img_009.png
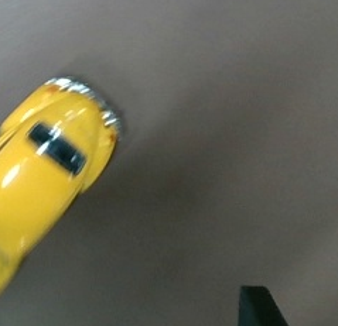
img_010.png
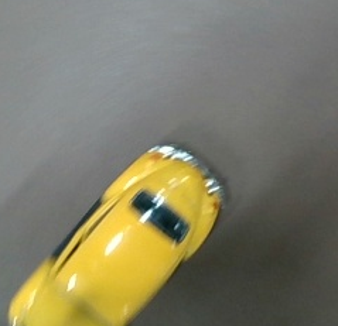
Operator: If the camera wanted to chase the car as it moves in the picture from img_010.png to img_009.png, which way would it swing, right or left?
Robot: Left
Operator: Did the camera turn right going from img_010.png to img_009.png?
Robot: Yes
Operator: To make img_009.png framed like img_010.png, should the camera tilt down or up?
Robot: Up
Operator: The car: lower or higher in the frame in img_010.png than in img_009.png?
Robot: Lower
